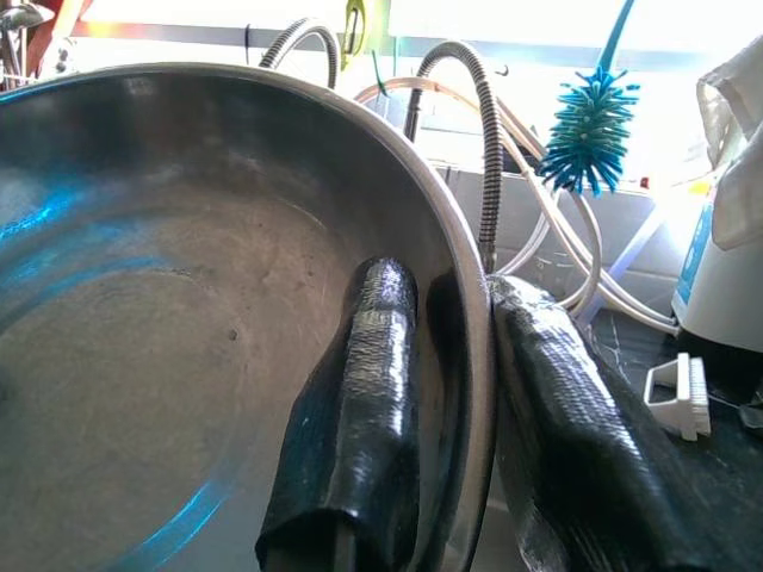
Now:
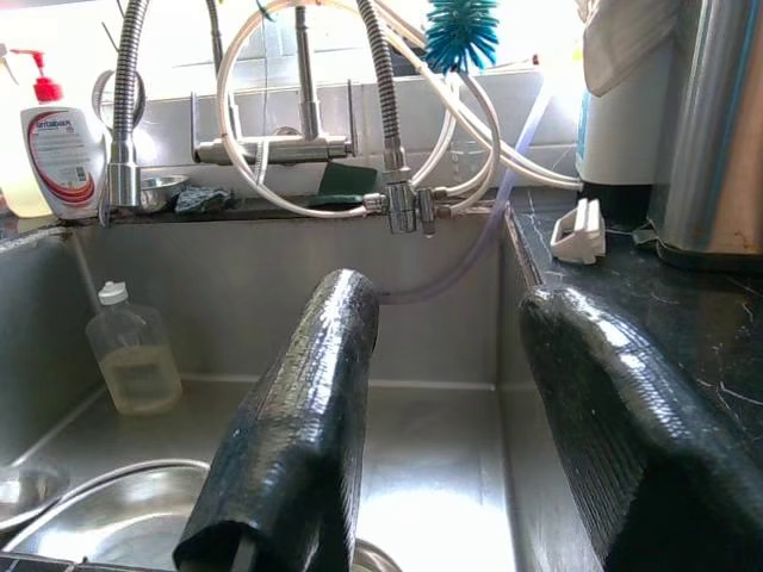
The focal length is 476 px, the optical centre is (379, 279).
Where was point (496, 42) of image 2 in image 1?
[620, 171]
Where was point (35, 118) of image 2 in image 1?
hidden
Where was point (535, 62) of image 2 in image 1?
[644, 185]
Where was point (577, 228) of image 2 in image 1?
[681, 396]
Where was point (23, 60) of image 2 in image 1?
hidden
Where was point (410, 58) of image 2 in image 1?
[517, 159]
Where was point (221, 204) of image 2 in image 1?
hidden
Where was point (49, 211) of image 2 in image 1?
hidden
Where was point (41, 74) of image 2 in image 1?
hidden
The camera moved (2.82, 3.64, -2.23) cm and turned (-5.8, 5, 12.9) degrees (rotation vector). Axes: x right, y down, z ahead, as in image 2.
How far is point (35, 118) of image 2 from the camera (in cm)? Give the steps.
Match in image 1: hidden, so can't triangulate
Depth ≈ 54.4 cm
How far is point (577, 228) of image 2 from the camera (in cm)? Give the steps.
Match in image 1: (681, 396)
Lens distortion: small
Without the rotation = (681, 396) rotated by (5.8, -5, -12.9) degrees = (635, 281)
Shift in x = 635 − 577 = 58 px
Pixels from centre = 635 − 379 = 256 px
Depth = (focal length × move right − pixels from centre × move ahead) / shift = (476 × 2.82 − 256 × (-2.23)) / 58 = (1342.32 − (-570.88)) / 58 = 1913.2 / 58 = 33.0 cm
